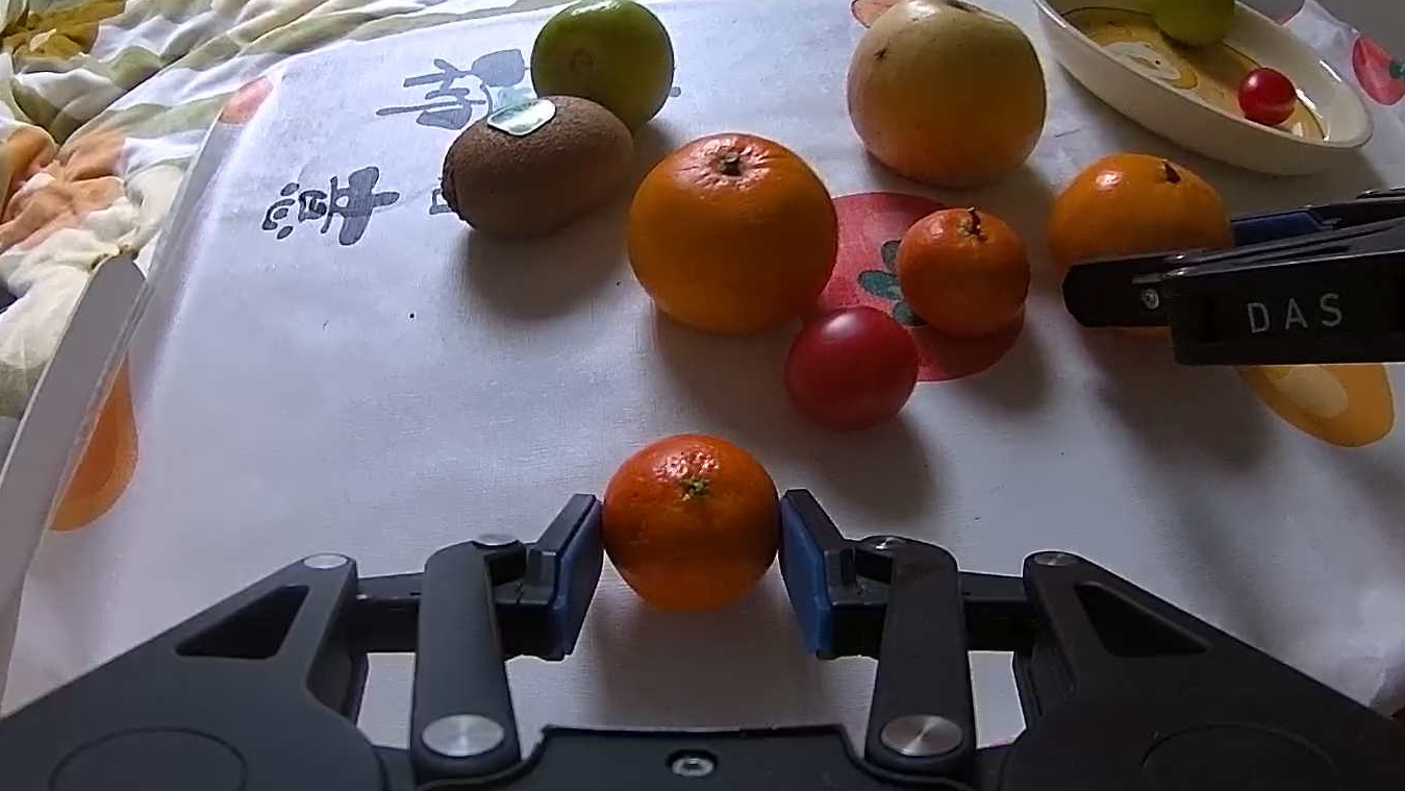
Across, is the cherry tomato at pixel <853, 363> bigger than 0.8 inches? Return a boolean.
True
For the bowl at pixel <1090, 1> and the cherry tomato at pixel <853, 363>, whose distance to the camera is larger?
The bowl.
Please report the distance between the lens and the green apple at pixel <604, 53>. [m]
0.257 metres.
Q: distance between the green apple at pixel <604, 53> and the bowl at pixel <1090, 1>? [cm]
29.4 centimetres.
